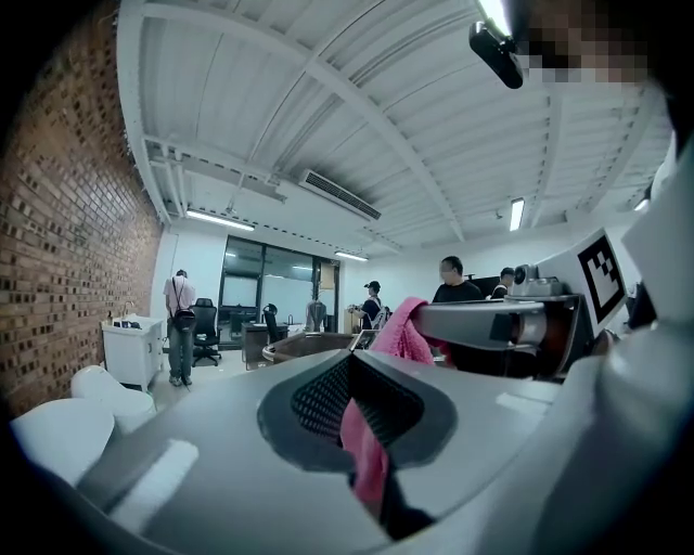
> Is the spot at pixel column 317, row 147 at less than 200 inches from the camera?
Yes
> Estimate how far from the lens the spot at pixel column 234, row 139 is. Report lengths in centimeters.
144 centimeters
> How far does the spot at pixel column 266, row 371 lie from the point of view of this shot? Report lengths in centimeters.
7 centimeters
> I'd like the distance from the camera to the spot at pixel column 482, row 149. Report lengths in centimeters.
154 centimeters
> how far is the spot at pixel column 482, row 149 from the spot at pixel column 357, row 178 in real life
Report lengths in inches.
72 inches
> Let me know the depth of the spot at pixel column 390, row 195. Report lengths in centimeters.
256 centimeters
